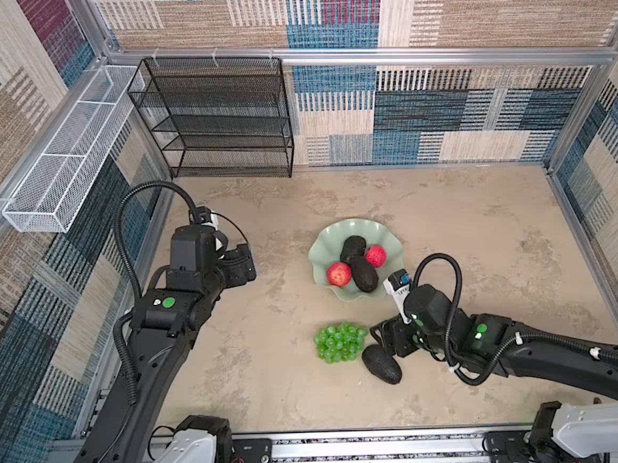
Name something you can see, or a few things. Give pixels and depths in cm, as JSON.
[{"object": "black wire shelf rack", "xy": [228, 115], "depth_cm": 112.3}]
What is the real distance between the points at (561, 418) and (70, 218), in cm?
86.8
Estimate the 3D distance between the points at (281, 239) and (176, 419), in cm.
49.3
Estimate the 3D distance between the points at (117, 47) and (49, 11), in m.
0.159
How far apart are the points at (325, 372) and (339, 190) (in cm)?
52.7
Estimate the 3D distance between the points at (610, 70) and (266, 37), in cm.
84.0
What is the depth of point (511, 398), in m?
0.820
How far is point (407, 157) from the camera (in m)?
1.254
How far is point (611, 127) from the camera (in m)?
1.005
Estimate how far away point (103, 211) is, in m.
0.954
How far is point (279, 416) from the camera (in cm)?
80.3
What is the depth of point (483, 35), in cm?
95.6
